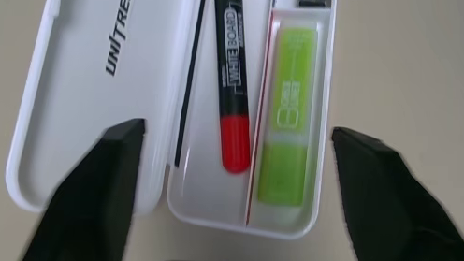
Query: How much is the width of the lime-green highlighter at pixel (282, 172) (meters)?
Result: Maybe 0.024 m.
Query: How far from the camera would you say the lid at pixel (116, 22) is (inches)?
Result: I'd estimate 8.0 in.
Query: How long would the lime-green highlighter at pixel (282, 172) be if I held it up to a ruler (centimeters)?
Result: around 10.7 cm
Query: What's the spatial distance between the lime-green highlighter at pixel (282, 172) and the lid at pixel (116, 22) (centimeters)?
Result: Somewhere around 12.5 cm.
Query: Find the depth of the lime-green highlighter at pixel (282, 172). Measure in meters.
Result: The lime-green highlighter at pixel (282, 172) sits about 0.208 m away.
